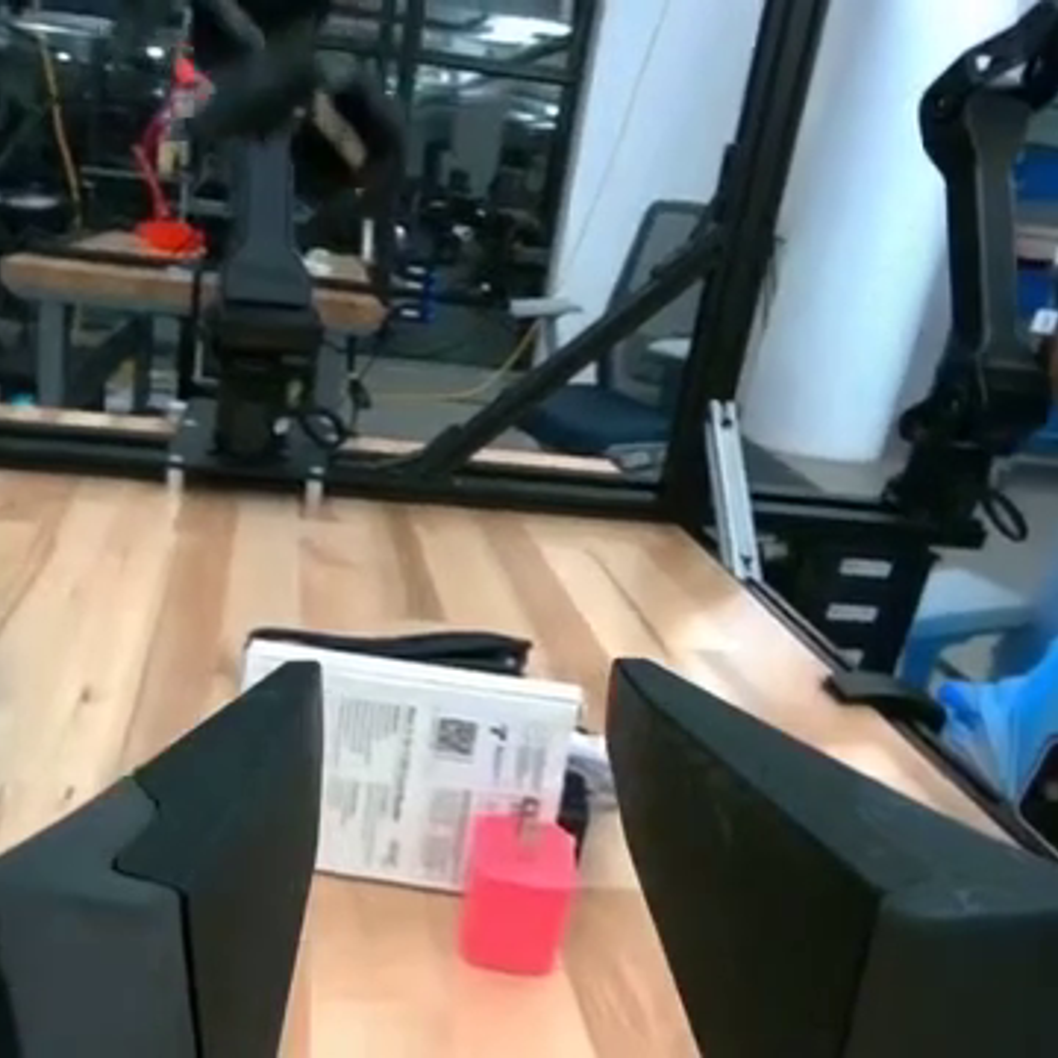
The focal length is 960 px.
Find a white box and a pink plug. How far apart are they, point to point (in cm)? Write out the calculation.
White box: at (445, 736), depth ≈ 33.4 cm
Pink plug: at (521, 868), depth ≈ 31.4 cm
Difference across the image ≈ 4.6 cm
Depth difference = 33.4 - 31.4 = 2.0 cm
Total distance = sqrt(difference across the image^2 + depth difference^2) = sqrt(4.6^2 + 2.0^2) = 5.0 cm
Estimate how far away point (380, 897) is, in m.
0.349
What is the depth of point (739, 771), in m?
0.077
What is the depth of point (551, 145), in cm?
442.4
